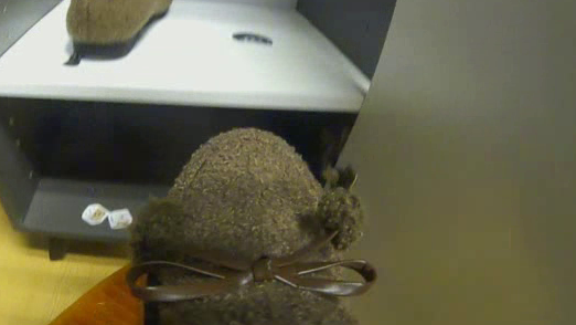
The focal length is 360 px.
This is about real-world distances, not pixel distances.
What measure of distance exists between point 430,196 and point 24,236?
507 millimetres

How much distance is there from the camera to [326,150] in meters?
0.37

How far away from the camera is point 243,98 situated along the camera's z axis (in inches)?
10.67

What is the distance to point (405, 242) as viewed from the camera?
26.2 centimetres

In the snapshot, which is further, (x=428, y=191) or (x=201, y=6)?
(x=201, y=6)

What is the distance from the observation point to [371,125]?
0.993 ft

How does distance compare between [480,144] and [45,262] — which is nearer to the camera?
[480,144]

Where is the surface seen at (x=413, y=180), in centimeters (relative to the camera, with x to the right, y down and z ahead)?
(9.4, 1.7, 25.8)

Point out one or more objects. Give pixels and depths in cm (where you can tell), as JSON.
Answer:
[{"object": "white shelf", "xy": [222, 77], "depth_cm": 27.7}, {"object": "fuzzy brown shoe", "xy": [246, 221]}, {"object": "matching brown shoe", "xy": [116, 2], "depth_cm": 22.6}]

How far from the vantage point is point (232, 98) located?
0.27m

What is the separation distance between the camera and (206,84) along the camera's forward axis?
0.26 metres

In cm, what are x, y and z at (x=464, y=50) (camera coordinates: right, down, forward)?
(11.8, -7.3, 20.2)

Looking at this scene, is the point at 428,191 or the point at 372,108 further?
the point at 372,108

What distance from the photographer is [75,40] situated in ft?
0.76

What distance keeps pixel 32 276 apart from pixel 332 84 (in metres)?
0.45

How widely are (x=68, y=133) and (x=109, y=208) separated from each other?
6.52 inches

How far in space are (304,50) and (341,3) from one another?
3.10 inches

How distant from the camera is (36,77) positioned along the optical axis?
0.706ft
